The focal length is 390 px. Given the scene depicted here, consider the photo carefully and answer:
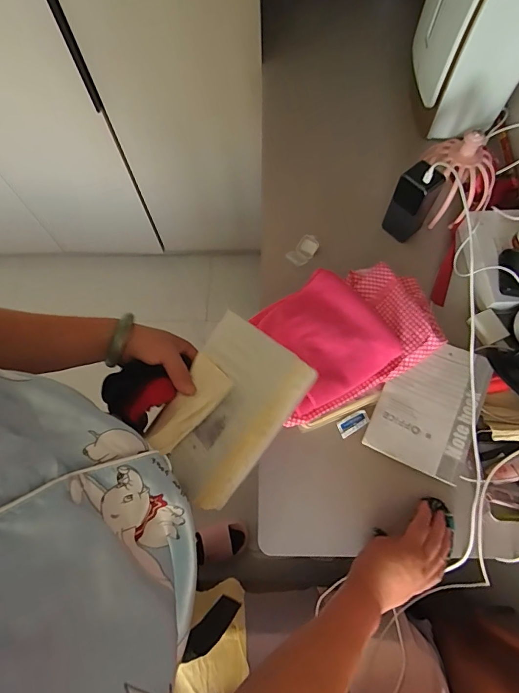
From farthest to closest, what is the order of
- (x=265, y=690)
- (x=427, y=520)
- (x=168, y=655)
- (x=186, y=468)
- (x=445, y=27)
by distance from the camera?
1. (x=445, y=27)
2. (x=427, y=520)
3. (x=186, y=468)
4. (x=265, y=690)
5. (x=168, y=655)

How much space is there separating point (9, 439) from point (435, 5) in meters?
0.907

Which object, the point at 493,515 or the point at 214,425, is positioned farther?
the point at 493,515

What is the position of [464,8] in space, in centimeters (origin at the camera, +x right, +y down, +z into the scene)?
(31.3, -51.4, 59.5)

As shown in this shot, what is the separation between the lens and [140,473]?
0.296 metres

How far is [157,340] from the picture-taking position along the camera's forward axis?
0.484 metres

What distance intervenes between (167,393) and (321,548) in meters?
0.305

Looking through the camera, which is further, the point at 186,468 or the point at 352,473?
the point at 352,473

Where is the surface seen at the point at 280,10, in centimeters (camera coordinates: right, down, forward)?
(5.4, -85.0, 98.9)

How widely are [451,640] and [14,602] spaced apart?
0.777 m

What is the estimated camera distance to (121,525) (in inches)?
11.13

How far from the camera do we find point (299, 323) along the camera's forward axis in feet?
1.919

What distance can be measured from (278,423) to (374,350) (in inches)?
8.16

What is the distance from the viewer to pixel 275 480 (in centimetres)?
58.2

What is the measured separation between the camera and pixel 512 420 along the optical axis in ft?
1.856

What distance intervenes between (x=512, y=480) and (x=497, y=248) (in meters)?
0.373

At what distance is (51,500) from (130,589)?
0.068 m

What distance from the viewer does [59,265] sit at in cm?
174.1

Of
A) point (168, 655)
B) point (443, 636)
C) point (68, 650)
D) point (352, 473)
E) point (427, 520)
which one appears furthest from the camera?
point (443, 636)

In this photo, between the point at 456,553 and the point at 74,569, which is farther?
the point at 456,553

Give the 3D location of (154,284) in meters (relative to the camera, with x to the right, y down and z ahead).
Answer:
(-0.470, -0.280, 1.754)

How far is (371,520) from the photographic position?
0.550 m

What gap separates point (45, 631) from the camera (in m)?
0.185
